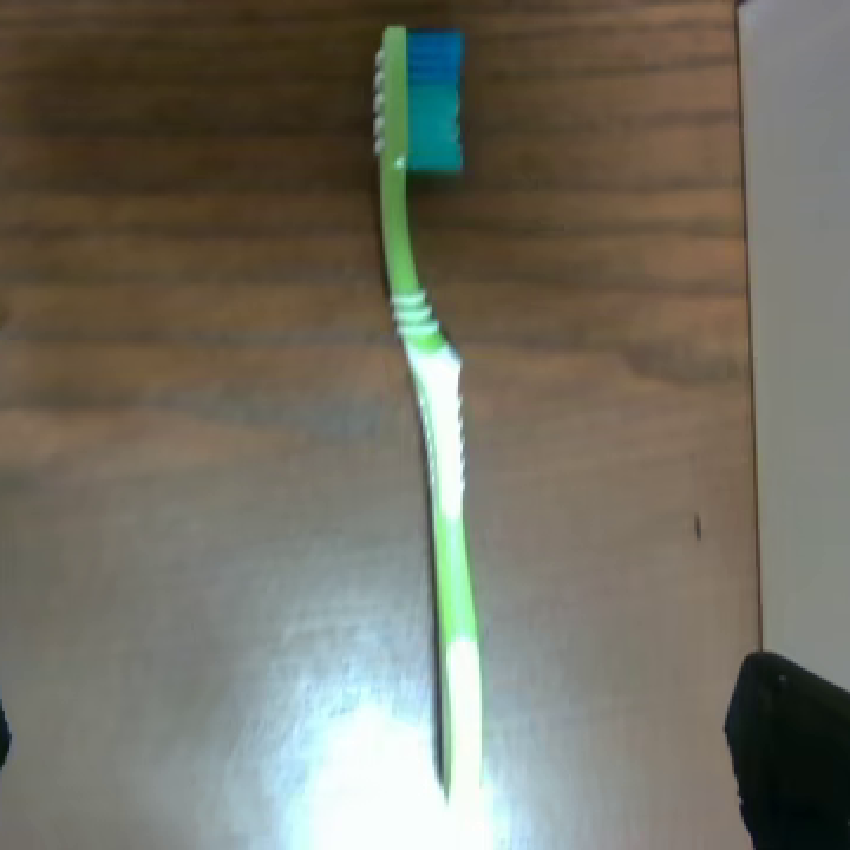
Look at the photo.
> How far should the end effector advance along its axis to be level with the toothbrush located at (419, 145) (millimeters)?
104
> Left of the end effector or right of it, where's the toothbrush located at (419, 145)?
right
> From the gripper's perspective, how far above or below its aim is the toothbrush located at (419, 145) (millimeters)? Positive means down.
-54
